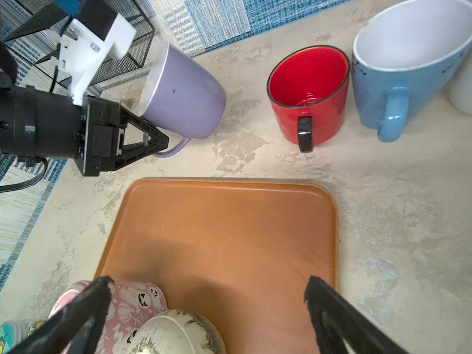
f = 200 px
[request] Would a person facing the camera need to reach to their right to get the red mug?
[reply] no
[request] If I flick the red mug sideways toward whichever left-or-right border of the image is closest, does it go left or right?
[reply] right
